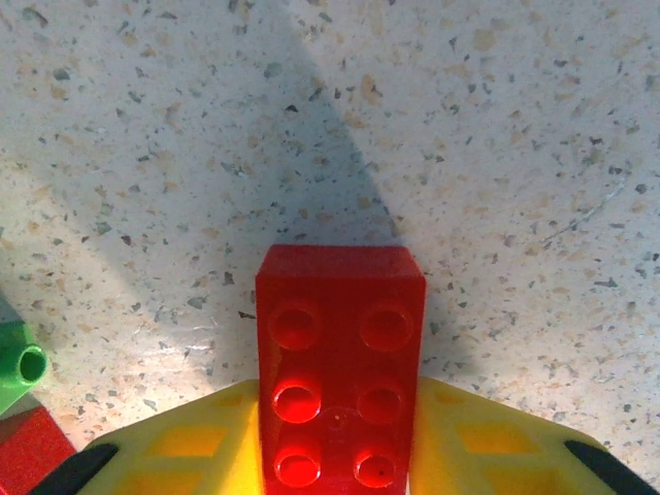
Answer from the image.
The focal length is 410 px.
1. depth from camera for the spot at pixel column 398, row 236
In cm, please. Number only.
9.1
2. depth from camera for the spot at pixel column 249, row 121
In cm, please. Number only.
8.3
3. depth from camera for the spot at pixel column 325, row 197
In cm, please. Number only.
8.8
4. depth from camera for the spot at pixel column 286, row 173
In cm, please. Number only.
8.7
